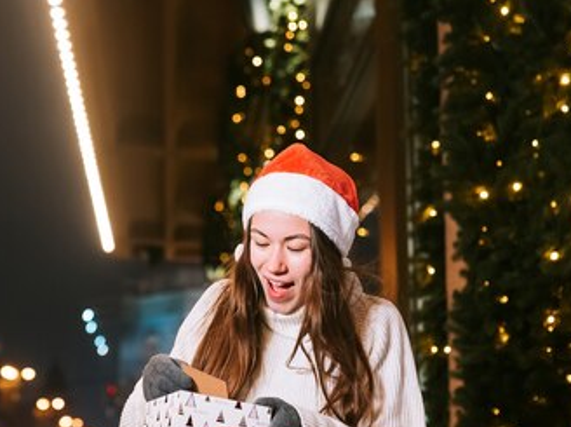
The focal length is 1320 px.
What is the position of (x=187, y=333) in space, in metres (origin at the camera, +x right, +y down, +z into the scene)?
(-0.25, 0.31, 3.34)

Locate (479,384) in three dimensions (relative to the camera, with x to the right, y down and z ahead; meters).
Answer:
(0.82, 0.72, 5.58)

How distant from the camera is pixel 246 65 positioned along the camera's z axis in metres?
16.1

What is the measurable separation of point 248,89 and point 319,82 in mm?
2378

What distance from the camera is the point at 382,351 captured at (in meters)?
3.11

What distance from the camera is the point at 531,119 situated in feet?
18.2

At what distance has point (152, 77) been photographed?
20.4 meters

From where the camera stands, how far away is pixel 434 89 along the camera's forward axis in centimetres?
740

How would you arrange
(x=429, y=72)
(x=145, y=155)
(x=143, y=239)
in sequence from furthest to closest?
(x=143, y=239) > (x=145, y=155) > (x=429, y=72)

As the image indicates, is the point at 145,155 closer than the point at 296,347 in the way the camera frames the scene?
No

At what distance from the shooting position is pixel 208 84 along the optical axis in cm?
2122

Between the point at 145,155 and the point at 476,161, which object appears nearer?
the point at 476,161

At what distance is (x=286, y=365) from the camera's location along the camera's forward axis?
3.13m

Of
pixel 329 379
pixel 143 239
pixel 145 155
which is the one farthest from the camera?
pixel 143 239

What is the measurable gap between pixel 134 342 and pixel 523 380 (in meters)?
30.2

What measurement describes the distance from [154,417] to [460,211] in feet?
11.4

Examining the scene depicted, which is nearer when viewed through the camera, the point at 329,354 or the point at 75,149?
the point at 329,354

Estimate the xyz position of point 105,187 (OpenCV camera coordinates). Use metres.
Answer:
(-3.32, -0.48, 24.19)

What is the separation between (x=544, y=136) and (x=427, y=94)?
2.02 metres

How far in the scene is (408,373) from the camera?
3121 mm

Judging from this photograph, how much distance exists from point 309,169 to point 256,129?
1372cm

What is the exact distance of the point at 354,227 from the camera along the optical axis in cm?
337

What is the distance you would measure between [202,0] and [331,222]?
592 inches
